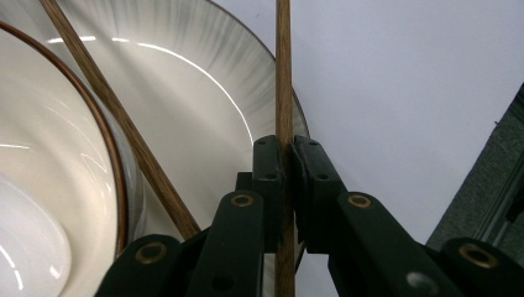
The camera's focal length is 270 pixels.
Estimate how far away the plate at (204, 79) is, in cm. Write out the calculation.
True span ≈ 7.0 cm
Edge pixels: (130, 116), (255, 37)
Apparent span = √((255 - 130)² + (116 - 37)²) = 148 px
Distance = focal length × true span / apparent span = 270 × 7.0 / 148 = 12.8 cm
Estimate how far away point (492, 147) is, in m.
0.84
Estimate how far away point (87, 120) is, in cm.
10.2
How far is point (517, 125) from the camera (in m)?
0.87
